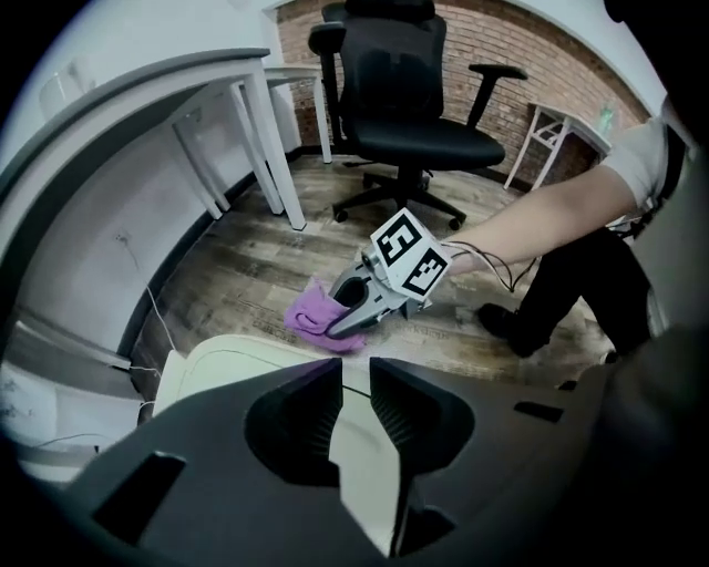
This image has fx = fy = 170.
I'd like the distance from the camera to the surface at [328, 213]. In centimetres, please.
approximately 87.8cm

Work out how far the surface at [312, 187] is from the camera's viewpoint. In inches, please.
approximately 41.2in

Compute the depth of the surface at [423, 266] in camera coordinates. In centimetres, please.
approximately 16.8cm

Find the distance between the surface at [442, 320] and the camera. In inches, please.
approximately 21.2in

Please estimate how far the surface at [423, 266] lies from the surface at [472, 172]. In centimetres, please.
approximately 160.3cm

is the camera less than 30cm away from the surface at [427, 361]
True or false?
false

